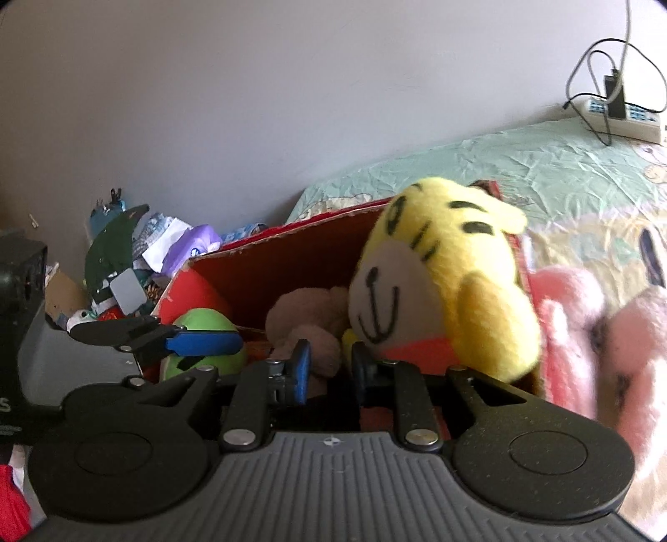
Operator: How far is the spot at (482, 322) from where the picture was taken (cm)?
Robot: 9.2 centimeters.
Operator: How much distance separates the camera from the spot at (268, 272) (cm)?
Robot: 27.8 centimeters.
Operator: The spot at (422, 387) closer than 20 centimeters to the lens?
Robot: Yep.
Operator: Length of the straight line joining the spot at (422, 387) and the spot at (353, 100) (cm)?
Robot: 54.9 centimeters.
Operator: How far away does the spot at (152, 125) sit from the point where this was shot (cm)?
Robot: 60.0 centimeters.
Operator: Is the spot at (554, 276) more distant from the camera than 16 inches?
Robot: Nope.
